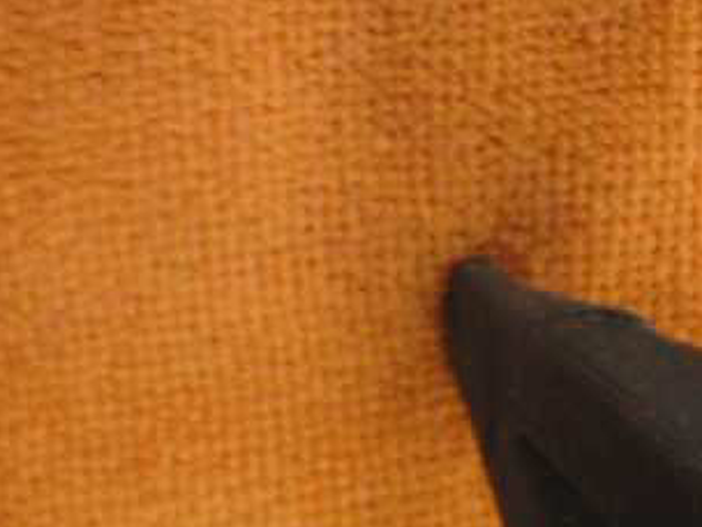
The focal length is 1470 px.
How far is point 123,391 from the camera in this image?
0.154 meters

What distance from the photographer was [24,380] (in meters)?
0.153

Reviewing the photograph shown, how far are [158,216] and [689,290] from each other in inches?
2.30

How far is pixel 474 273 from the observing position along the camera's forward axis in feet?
0.537

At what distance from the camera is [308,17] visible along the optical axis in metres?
0.145

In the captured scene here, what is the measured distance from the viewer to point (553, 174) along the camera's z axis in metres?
0.152

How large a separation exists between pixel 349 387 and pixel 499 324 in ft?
0.055

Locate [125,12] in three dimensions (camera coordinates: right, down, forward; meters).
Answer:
(-0.022, -0.025, 0.144)

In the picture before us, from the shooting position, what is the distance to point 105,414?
15.4cm

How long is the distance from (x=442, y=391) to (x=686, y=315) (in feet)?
0.101

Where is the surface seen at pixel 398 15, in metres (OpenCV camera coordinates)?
(0.005, -0.024, 0.145)

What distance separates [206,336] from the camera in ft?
0.501

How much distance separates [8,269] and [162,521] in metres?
0.032

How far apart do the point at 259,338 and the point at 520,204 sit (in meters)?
0.030

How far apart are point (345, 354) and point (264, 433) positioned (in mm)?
12

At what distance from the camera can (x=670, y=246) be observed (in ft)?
0.514

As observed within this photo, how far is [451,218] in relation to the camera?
6.00 inches

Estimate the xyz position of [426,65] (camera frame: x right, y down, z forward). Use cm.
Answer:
(0.7, -2.0, 14.6)
